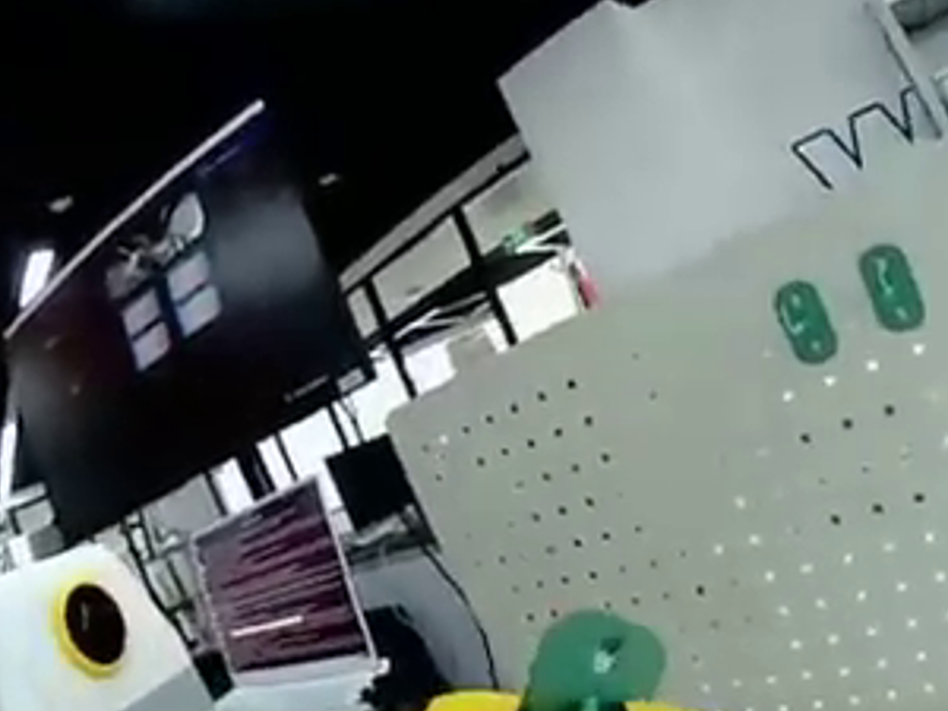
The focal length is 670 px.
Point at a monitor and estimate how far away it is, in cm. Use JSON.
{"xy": [371, 475], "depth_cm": 286.2}
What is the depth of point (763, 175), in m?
2.655
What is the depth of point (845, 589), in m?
0.356
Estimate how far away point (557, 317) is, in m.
3.980
